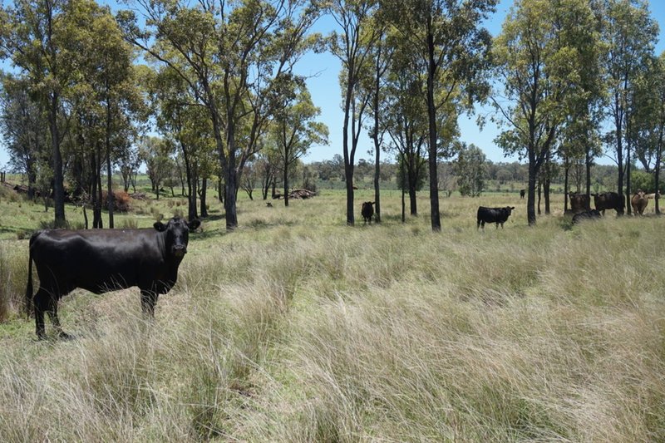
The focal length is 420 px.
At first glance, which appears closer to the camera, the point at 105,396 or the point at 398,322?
the point at 105,396

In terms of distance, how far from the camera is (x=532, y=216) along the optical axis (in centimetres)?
2339

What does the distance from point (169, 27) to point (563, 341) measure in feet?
73.8

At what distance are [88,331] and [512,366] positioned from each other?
4460 mm

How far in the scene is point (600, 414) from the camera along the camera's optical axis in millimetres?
2670

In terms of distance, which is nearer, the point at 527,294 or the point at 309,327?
the point at 309,327

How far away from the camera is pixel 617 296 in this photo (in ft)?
17.3

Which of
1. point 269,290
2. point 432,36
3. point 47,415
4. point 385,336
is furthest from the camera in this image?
point 432,36

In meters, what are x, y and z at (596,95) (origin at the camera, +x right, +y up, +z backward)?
(14.08, 6.70, -22.17)

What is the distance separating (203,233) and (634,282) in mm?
20234

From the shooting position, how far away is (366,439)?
2.75m

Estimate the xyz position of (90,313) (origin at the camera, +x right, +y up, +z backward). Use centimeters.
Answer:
(-362, -138, -620)

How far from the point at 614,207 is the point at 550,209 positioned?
10.6 metres

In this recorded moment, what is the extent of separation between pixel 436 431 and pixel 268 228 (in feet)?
64.5

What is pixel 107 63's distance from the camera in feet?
73.6

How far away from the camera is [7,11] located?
21.4 meters

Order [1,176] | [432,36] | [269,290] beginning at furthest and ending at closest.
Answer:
[1,176]
[432,36]
[269,290]

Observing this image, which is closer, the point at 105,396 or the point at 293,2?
the point at 105,396

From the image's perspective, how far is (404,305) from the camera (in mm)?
5219

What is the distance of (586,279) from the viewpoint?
623 cm

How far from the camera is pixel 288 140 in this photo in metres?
48.0

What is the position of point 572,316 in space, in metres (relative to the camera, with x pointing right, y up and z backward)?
(2.60, -1.03, -4.51)

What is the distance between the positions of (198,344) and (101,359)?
0.86 metres
